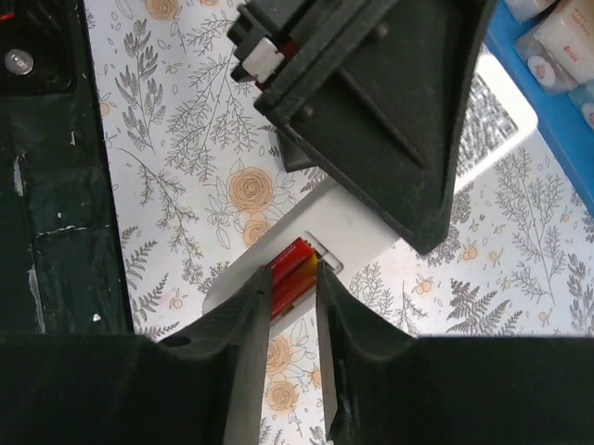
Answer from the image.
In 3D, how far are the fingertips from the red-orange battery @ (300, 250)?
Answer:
roughly 1.0 cm
